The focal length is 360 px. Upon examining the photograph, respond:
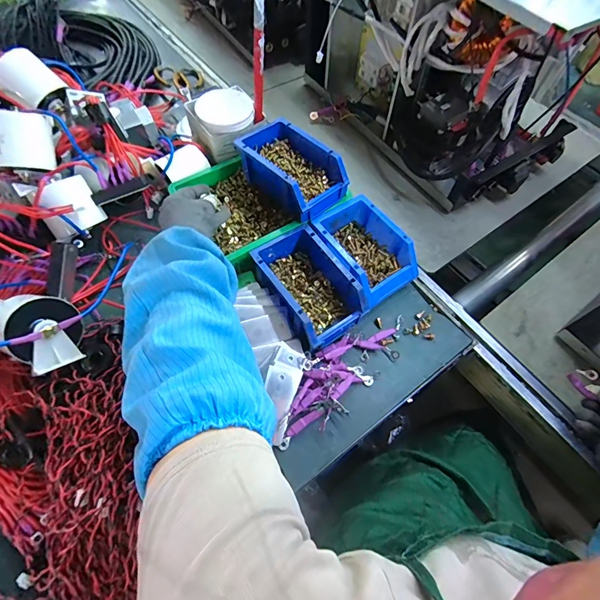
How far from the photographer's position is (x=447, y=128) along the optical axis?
643 mm

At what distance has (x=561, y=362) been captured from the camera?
545 mm

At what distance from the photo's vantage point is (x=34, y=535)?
40.2 centimetres

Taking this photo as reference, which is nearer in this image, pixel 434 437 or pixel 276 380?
pixel 276 380

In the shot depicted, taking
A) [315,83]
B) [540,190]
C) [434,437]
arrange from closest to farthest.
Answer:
[434,437], [540,190], [315,83]

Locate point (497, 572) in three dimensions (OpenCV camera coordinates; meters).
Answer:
(0.132, 0.182, 0.243)

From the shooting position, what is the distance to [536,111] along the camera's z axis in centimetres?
85.3

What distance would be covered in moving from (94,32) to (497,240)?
1.643 metres

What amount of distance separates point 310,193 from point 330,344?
9.11 inches

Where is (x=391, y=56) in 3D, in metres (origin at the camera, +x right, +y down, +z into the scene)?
(0.164, -0.437, 0.623)

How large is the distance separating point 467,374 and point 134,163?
639mm

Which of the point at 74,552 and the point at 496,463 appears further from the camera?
the point at 496,463

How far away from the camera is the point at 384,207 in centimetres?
69.5

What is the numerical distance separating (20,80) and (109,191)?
23.8cm

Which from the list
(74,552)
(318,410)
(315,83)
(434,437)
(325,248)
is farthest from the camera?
(315,83)

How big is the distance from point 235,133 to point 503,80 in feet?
1.586

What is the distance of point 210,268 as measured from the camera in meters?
0.391

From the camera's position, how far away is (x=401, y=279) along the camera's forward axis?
54.9cm

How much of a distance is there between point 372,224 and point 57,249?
17.94 inches

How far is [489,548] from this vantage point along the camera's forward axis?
266 millimetres

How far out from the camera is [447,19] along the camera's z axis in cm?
52.6

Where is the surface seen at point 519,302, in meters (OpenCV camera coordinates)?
(0.359, 0.002, 0.574)

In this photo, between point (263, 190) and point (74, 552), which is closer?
point (74, 552)
